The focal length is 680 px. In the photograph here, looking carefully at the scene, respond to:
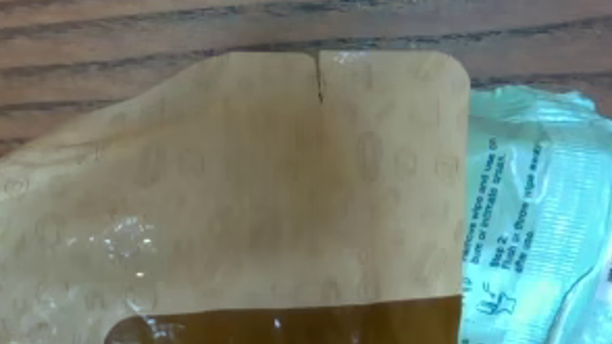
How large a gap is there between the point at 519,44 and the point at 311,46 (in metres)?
0.043

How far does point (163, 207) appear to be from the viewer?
0.362 feet

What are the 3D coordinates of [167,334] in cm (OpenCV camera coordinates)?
(-2.3, 2.7, 10.8)

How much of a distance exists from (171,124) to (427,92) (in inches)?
1.78

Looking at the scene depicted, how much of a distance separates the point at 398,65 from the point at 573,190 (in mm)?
39

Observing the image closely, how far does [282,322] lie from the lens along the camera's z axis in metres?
0.113

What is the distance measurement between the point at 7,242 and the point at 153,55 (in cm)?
6.0

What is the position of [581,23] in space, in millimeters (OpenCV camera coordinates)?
(56, -30, 152)

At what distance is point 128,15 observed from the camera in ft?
0.497

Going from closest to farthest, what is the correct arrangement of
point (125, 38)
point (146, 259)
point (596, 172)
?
1. point (146, 259)
2. point (596, 172)
3. point (125, 38)

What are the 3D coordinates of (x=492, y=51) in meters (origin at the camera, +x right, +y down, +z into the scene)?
(0.038, -0.025, 0.152)

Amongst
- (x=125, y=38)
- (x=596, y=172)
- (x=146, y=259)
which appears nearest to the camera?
(x=146, y=259)

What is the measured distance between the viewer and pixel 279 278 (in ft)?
0.372

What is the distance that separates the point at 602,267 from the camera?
131 mm

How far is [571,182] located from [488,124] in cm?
1.8

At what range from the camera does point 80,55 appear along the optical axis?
0.152 m

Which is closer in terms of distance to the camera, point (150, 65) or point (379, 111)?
point (379, 111)

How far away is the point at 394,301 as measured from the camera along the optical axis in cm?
12.1

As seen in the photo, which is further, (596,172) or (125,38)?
(125,38)

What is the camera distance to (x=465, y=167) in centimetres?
12.7

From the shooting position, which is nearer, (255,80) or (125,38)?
(255,80)

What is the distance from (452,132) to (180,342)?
0.060 m

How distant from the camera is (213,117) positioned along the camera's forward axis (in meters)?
0.114
